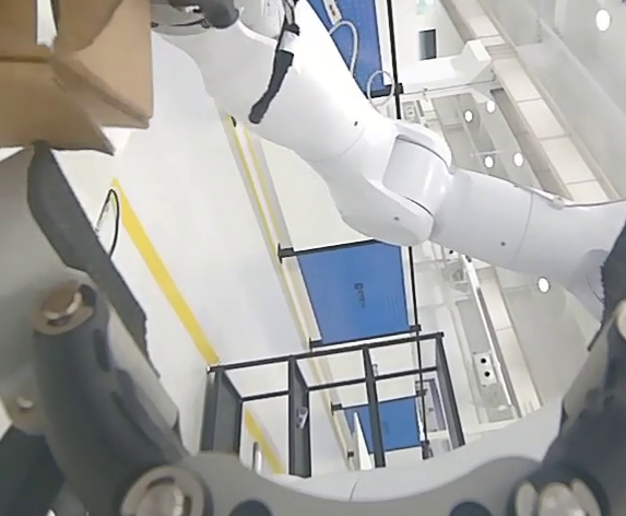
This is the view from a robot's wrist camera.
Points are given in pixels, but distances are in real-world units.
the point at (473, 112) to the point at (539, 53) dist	1.05 m
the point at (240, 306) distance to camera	3.29 m
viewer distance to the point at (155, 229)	2.22 m
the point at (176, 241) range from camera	2.41 m
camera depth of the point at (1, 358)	0.08 m
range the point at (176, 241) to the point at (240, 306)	0.96 m
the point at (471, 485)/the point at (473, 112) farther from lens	The point at (473, 112)
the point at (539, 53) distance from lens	5.69 m
